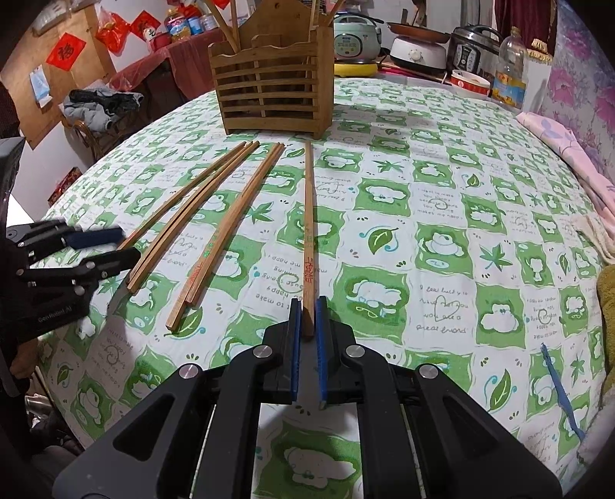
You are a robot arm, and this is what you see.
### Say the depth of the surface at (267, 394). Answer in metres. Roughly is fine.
Maybe 0.06 m.

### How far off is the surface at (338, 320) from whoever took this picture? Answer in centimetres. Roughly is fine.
It's 12 cm away.

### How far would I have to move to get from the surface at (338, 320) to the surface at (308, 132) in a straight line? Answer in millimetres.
~235 mm

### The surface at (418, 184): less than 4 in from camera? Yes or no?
No.

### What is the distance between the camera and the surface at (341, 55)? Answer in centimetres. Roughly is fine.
Its depth is about 71 cm.

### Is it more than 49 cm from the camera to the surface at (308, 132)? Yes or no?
No.

